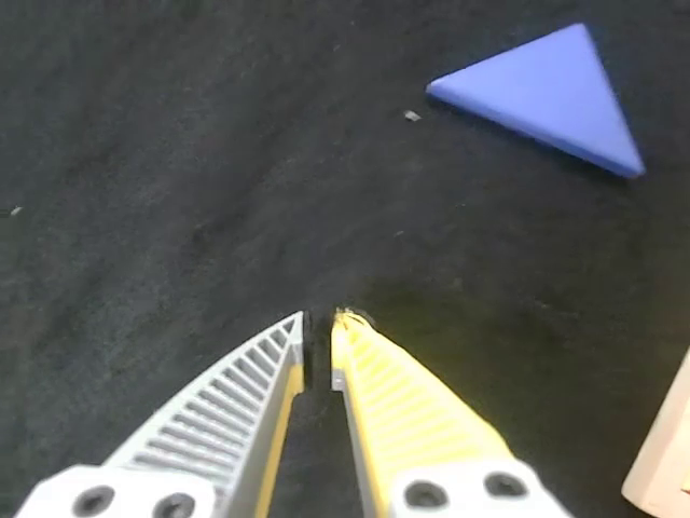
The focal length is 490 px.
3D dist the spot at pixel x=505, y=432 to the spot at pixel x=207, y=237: 10.5 centimeters
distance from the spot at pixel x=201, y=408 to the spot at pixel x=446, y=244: 8.5 centimeters
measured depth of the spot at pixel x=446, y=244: 14.6 centimeters
